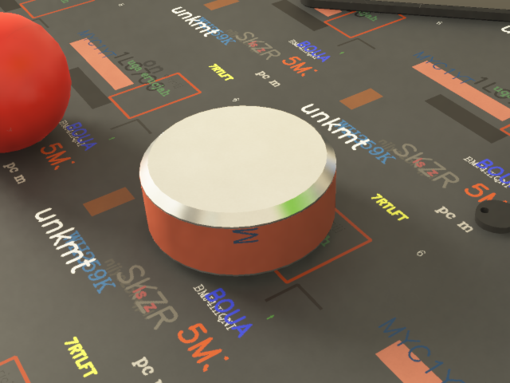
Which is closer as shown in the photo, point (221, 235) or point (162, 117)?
point (221, 235)

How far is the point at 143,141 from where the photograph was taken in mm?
405

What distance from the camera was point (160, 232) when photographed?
1.067 ft

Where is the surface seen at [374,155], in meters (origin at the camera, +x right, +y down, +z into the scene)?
(0.059, -0.018, 0.386)

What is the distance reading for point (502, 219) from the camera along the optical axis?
13.39 inches

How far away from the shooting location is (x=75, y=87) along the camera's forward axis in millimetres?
452

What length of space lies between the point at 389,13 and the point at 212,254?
0.261m

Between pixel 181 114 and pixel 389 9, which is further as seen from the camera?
pixel 389 9

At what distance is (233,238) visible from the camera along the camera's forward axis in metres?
0.306

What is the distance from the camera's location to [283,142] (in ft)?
1.111

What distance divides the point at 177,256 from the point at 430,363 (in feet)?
0.364

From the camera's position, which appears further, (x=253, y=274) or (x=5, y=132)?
(x=5, y=132)

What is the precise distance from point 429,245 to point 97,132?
18.6 cm

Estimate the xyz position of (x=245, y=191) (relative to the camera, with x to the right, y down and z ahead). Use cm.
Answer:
(-0.4, 0.0, 31.3)

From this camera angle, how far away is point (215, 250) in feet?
1.022

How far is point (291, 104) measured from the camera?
426mm

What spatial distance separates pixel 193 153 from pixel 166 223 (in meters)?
0.036
